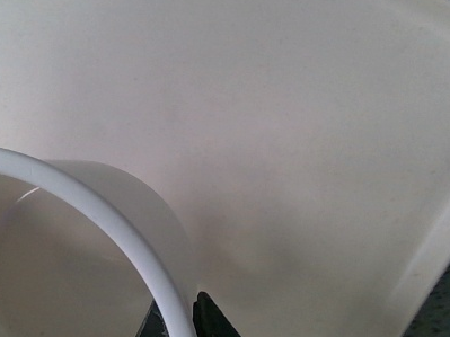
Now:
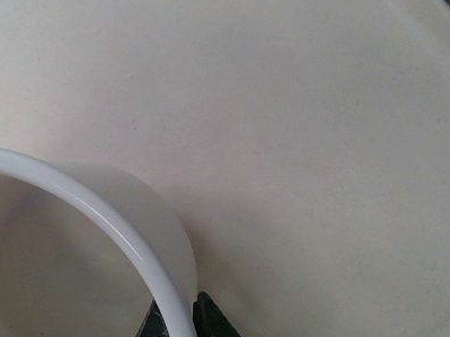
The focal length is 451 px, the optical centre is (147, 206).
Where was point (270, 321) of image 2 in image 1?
[278, 253]
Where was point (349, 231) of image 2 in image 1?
[315, 151]
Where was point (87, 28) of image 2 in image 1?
[35, 67]
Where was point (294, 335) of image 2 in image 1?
[303, 256]
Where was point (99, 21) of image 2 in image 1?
[43, 58]
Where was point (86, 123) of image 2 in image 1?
[63, 145]
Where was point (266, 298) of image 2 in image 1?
[267, 234]
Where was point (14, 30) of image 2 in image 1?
out of view
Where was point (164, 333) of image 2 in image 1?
on the gripper
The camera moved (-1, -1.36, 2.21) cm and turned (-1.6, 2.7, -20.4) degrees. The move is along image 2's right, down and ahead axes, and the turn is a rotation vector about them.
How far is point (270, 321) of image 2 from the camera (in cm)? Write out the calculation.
In image 1: (278, 253)
Lens distortion: small
With the camera's turn undone = (278, 253) rotated by (1.6, -2.7, 20.4) degrees = (233, 278)
Parallax in y = 278 - 321 = -43 px
Pixels from centre = 278 - 206 = 72 px
Depth = (focal length × move down - pixels from centre × move ahead) / parallax = (451 × (-1.36) - 72 × 2.21) / (-43) = (-613.36 - 159.12) / (-43) = -772.48 / (-43) = 18.0 cm
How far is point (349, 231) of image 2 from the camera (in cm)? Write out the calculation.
In image 1: (315, 151)
Lens distortion: small
With the camera's turn undone = (315, 151) rotated by (1.6, -2.7, 20.4) degrees = (303, 197)
Parallax in x = 303 - 349 = -46 px
Pixels from centre = 303 - 147 = 156 px
Depth = (focal length × move right - pixels from centre × move ahead) / parallax = (451 × (-1) - 156 × 2.21) / (-46) = (-451 - 344.76) / (-46) = -795.76 / (-46) = 17.3 cm
